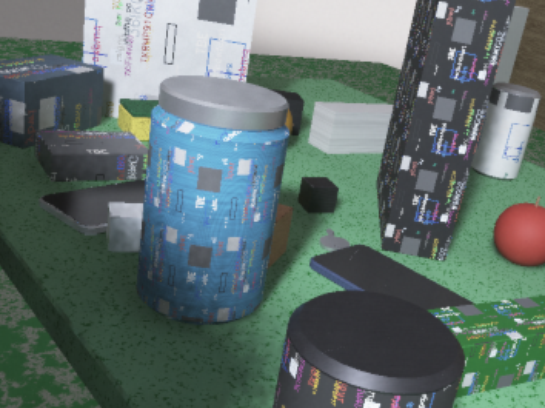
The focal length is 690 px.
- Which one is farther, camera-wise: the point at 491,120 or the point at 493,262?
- The point at 491,120.
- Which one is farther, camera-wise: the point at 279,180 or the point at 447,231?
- The point at 447,231.
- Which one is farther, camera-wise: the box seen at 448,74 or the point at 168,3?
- The point at 168,3.
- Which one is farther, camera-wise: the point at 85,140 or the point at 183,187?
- The point at 85,140.
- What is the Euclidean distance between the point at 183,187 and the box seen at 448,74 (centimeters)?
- 26.4 centimeters.
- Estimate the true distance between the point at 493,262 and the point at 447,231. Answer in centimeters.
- 6.7 centimeters.
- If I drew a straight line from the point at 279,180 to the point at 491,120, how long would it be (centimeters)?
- 53.6 centimeters.
